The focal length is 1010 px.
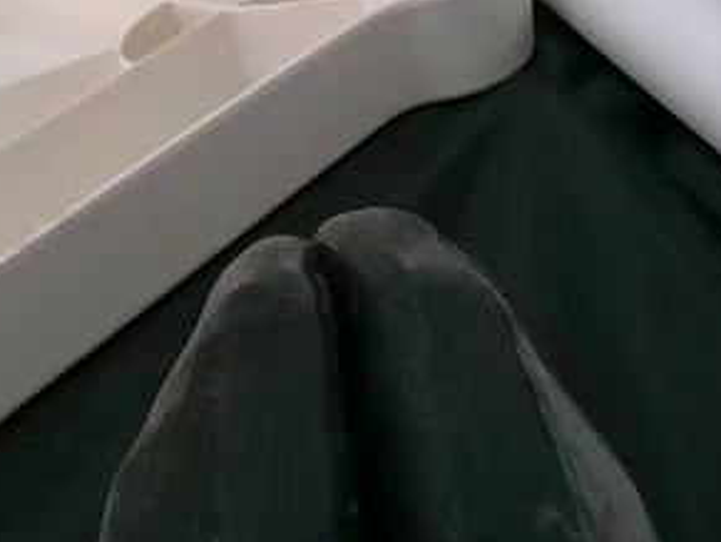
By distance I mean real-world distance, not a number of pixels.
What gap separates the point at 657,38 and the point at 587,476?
20.4cm

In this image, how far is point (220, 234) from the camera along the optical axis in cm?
25.5

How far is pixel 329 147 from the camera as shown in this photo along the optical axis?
272 mm

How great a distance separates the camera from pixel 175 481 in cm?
6.4

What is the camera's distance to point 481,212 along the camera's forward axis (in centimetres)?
24.1

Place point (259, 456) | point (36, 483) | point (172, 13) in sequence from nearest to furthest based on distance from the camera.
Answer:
point (259, 456)
point (36, 483)
point (172, 13)

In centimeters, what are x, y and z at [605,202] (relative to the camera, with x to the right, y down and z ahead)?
(5.4, -1.6, 23.4)

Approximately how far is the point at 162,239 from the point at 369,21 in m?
0.081

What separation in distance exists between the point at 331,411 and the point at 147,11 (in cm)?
26.6

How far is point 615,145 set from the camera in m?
0.251

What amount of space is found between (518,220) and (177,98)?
0.366 feet

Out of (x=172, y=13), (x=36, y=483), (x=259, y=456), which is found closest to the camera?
(x=259, y=456)

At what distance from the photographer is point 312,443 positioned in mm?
64

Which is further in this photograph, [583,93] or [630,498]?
[583,93]

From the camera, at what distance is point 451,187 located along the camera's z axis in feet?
0.828

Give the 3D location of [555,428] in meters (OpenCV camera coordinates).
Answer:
(0.012, 0.010, 0.067)

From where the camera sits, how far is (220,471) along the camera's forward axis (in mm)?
62

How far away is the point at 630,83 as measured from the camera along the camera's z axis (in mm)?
272

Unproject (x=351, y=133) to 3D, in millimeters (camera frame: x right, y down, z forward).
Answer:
(-3, -38, 275)

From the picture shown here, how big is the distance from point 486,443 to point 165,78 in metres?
0.242

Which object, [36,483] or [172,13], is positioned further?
[172,13]
